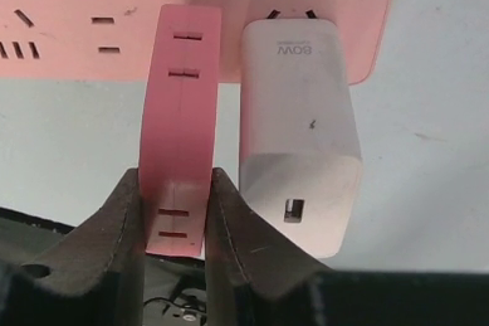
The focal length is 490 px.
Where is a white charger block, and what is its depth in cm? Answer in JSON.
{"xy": [298, 140], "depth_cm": 12.5}
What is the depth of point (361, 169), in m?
0.126
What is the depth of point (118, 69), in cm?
18.3
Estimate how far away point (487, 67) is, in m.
0.192
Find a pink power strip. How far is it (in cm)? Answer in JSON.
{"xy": [64, 14], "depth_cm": 16.9}
